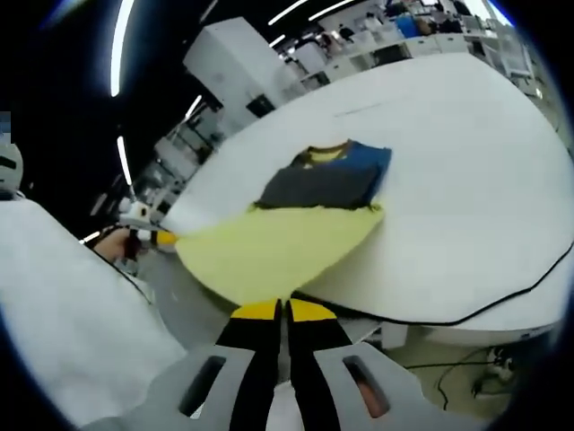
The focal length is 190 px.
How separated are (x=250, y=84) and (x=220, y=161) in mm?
2054

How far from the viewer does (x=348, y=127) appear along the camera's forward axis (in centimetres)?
48.8

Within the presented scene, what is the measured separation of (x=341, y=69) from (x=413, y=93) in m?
2.066

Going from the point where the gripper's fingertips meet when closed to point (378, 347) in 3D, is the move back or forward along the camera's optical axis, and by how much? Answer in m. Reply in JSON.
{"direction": "forward", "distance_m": 0.024}

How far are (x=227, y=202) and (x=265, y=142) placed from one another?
392 millimetres

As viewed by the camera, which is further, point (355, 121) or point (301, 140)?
point (301, 140)

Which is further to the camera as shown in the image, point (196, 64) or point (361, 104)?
point (196, 64)

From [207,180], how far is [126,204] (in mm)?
883

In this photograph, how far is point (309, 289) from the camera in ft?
0.859

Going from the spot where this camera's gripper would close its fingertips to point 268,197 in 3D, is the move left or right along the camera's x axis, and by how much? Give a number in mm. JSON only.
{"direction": "left", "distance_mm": 48}

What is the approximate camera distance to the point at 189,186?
1.675 m

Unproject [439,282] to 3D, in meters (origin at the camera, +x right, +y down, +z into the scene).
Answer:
(0.175, 0.075, 0.151)

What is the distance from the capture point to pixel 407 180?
0.860 feet

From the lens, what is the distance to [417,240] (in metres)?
0.201

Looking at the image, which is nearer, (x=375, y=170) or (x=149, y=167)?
(x=375, y=170)

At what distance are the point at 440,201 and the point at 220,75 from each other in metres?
3.611

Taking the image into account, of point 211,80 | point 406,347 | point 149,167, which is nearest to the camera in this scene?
point 406,347

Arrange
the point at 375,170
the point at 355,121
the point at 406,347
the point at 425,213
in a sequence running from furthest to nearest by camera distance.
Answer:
the point at 355,121 > the point at 375,170 > the point at 425,213 > the point at 406,347

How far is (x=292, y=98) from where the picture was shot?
2879mm

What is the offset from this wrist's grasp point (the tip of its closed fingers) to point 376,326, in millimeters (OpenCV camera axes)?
(93, 70, 43)

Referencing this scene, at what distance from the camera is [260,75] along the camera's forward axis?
8.035 ft

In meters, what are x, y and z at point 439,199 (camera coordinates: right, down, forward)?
(0.222, -0.023, 0.205)

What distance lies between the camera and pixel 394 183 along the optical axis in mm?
278

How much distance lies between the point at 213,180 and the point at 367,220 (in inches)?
40.20

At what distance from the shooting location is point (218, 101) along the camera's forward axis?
3.058m

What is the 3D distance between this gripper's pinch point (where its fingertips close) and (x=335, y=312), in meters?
0.124

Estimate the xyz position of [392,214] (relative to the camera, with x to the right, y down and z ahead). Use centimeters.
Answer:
(16.0, -0.3, 24.9)
